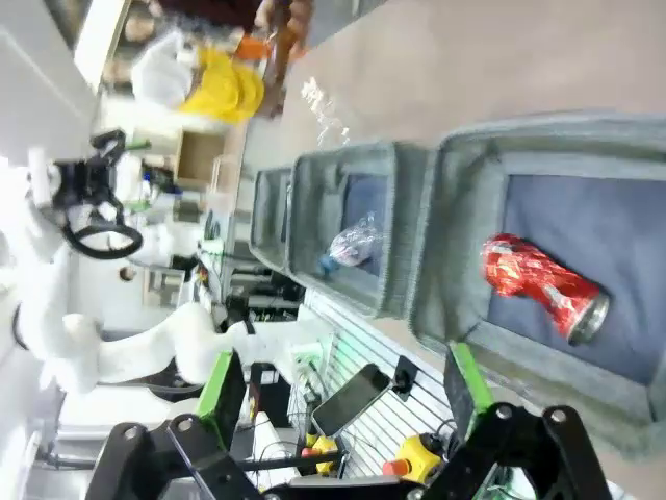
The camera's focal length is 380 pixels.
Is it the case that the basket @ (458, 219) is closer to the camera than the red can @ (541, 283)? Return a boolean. false
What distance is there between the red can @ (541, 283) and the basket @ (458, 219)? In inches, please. The vector from the red can @ (541, 283) to the basket @ (458, 219) has a length of 5.4 in.
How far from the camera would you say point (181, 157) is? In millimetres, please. Looking through the camera, point (181, 157) is about 2539 mm away.
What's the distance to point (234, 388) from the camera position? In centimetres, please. The camera sees point (234, 388) at a depth of 12.4 cm.
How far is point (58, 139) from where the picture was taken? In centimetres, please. Point (58, 139) sits 329.2 cm from the camera.
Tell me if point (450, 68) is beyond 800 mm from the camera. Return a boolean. false
